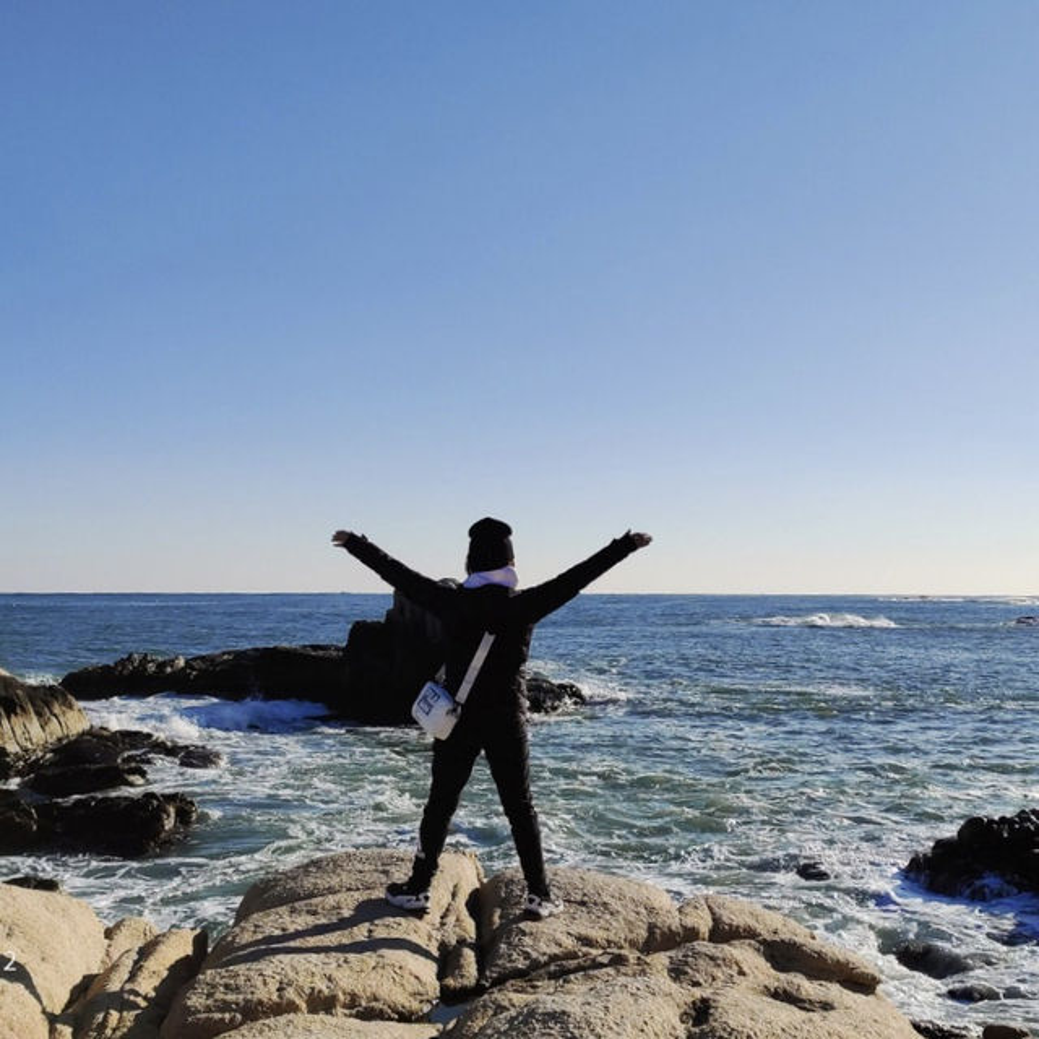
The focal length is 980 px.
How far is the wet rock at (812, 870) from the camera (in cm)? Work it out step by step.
Endpoints: (795, 870), (829, 872)
Real size: about 38.7 cm
Size in pixels = sqrt((829 - 795)^2 + (872 - 870)^2) = 34 px
Depth = focal length * real size / size in pixels = 980 * 38.7 / 34 = 1115.5 cm
